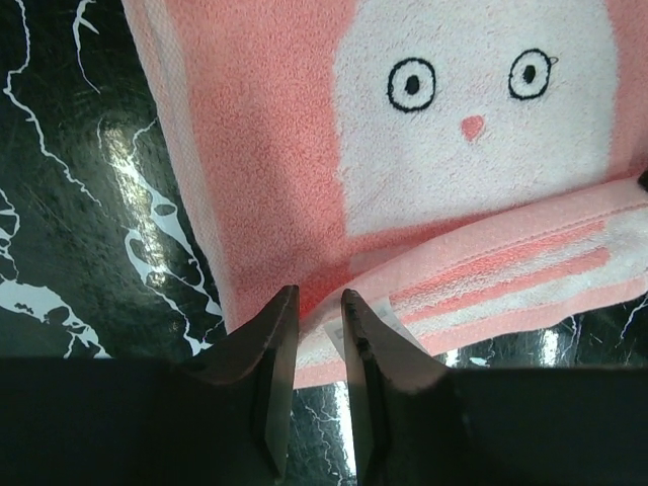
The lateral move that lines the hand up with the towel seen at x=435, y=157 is 1.8 inches right.
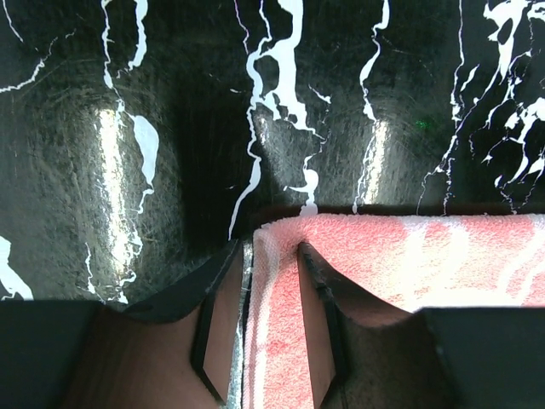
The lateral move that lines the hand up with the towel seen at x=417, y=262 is 3.0 inches right.
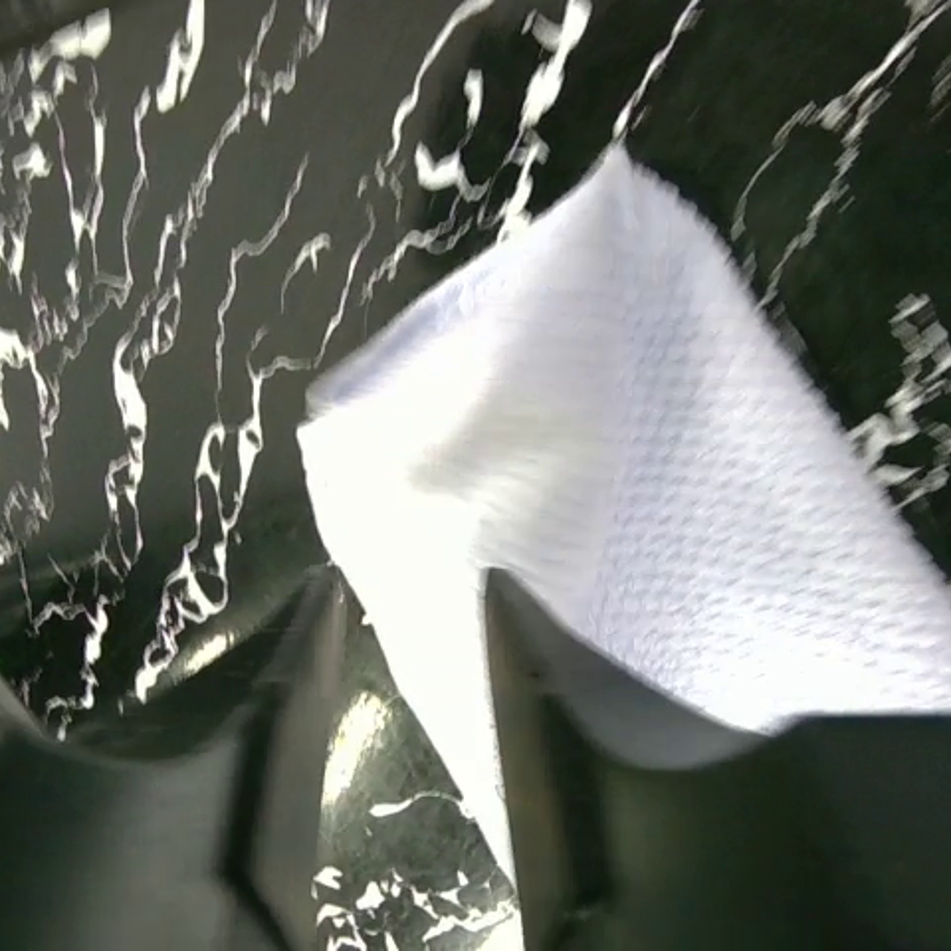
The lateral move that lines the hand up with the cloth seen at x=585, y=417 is 1.7 inches right.
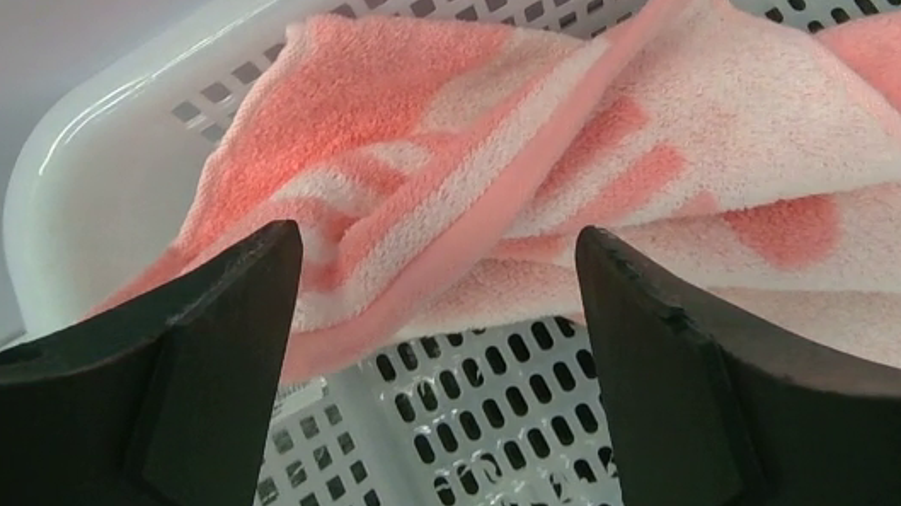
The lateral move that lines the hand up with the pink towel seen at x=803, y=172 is 4.1 inches right.
